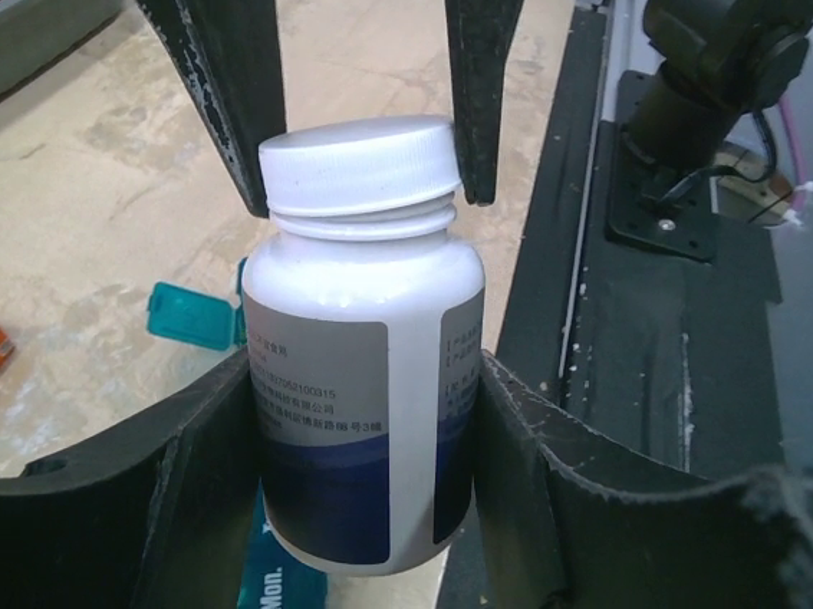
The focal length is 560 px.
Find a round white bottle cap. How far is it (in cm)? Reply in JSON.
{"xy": [372, 164], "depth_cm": 9.9}
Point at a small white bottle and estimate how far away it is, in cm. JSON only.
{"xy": [364, 296], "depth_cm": 10.0}
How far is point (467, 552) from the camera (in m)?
0.24
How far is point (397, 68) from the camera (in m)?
0.46
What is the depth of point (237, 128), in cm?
10.5
